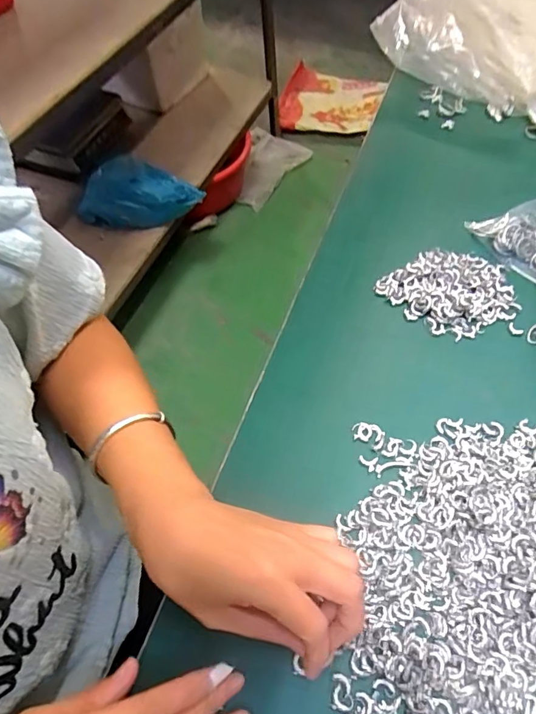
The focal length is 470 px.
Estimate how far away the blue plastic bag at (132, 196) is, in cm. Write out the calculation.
Edges: (81, 193), (204, 193)
True span: about 31.4 cm
Apparent span = 204 - 81 = 123 px
Depth = focal length * true span / apparent span = 470 * 31.4 / 123 = 120.0 cm
